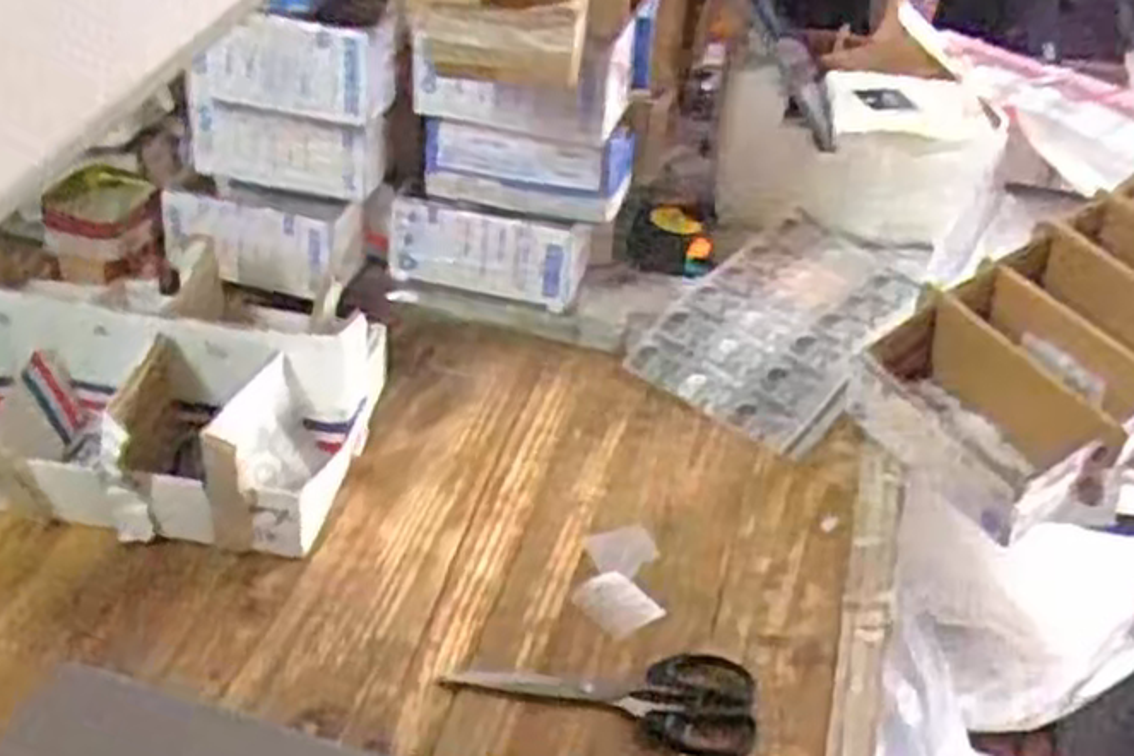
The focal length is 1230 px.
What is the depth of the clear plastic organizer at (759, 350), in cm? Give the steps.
Edge pixels: (923, 249), (783, 454)
Real size ≈ 20.3 cm
Size in the image = √((923 − 783)² + (454 − 249)²) = 248 px
Distance = focal length × real size ÷ size in the image = 1230 × 20.3 ÷ 248 = 100.7 cm
